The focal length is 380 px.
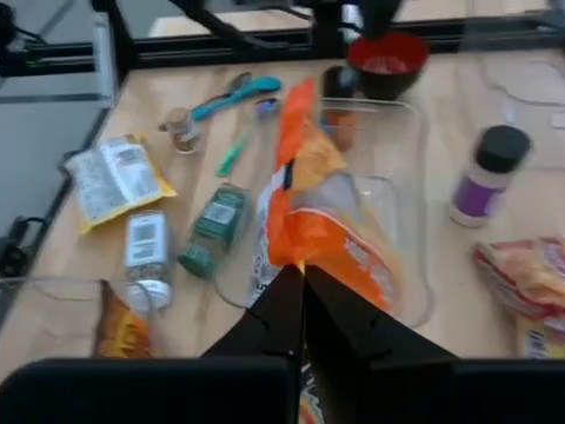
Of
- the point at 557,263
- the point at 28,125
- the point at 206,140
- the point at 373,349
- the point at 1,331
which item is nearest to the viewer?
the point at 373,349

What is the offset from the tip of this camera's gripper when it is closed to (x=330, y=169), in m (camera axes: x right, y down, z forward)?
(0.012, -0.034, 0.025)

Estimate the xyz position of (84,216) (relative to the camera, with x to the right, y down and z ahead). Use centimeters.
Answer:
(-24.6, 0.5, 45.6)

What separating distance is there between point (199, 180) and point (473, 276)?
0.347m

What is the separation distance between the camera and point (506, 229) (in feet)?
1.408

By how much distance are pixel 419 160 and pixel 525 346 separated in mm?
252

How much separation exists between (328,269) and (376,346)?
54 mm

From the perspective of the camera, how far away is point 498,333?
0.362m

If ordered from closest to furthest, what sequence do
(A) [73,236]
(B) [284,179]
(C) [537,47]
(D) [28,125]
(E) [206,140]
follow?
(B) [284,179]
(A) [73,236]
(E) [206,140]
(C) [537,47]
(D) [28,125]

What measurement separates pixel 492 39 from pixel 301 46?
305mm

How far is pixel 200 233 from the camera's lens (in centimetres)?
40.7

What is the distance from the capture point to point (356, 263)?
12.4 cm

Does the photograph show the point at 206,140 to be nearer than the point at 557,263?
No

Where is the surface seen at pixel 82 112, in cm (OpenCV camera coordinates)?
(-110.7, -55.1, 204.0)

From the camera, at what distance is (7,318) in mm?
408

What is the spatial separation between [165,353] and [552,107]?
58.7 cm

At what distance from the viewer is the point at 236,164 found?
525 mm

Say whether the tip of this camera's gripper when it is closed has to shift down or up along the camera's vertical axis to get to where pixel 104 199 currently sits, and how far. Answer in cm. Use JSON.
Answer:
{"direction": "up", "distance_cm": 3.5}

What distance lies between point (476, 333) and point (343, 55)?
0.487 m

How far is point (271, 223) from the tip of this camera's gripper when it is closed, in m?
0.019

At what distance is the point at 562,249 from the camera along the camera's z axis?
36.0 cm

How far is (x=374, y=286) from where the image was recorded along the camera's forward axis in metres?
0.130

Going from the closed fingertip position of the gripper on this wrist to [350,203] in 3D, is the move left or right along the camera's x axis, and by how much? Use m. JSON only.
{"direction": "right", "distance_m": 0.018}

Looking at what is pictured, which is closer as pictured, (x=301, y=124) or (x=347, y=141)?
(x=301, y=124)

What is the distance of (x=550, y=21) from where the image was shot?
2.032 ft

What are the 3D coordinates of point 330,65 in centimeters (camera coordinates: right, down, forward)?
(8.0, -24.8, 64.8)

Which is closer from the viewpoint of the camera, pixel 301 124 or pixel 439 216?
pixel 301 124
